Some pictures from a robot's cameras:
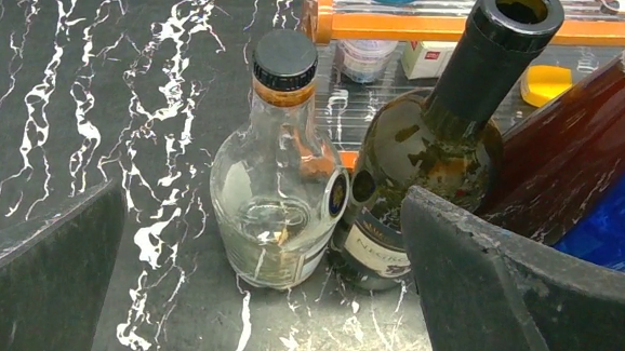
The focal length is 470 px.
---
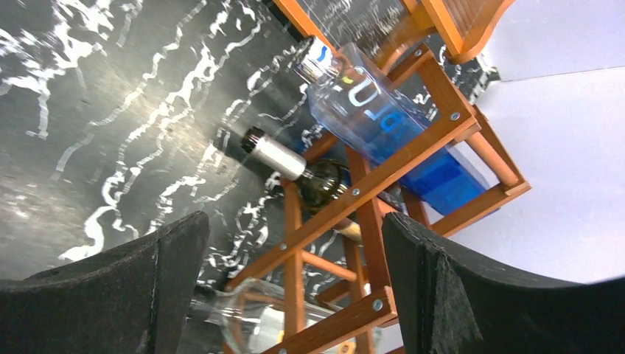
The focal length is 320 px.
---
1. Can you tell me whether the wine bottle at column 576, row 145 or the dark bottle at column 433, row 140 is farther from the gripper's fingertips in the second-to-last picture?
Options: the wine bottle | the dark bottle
the wine bottle
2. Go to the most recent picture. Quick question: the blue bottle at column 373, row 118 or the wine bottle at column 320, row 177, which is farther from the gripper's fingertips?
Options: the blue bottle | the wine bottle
the wine bottle
